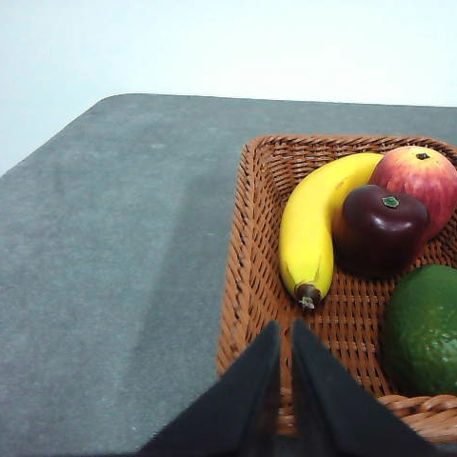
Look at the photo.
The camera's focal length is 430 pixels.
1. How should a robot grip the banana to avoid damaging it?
Gently, around its middle
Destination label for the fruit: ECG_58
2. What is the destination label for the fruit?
ECG_58
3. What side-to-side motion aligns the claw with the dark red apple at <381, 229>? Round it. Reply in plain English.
Should be 6 cm to the right.
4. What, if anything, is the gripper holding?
The gripper does not appear to be holding anything.
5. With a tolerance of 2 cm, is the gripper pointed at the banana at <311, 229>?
No.
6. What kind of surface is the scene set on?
It is set on a plain grey surface, like a tabletop.
